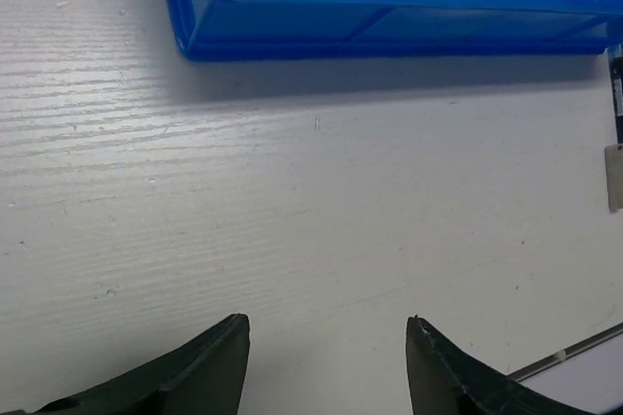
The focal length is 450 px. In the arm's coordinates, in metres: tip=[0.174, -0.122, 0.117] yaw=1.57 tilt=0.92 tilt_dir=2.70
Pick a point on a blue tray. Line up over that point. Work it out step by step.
Blue tray: at (215, 30)
Where the gripper would land: (236, 290)
Offset right in the image ≈ -0.017 m
Offset up in the image ≈ 0.121 m
Image right, in the arm's axes = (cos(yaw), sin(yaw)) = (cos(1.57), sin(1.57)) = (0.001, 1.000)
Image up, in the arm's axes = (-sin(yaw), cos(yaw)) = (-1.000, 0.001)
Move = offset right · image right + offset up · image up = -0.017 · (0.001, 1.000) + 0.121 · (-1.000, 0.001) = (-0.121, -0.017) m
New position = tip + move = (0.174, -0.122) + (-0.121, -0.017) = (0.053, -0.139) m
Length of the move = √((-0.121)² + (-0.017)²) = 0.122 m
Lined up before moving (within 0.02 m)? 0.122 ≥ 0.02, so no
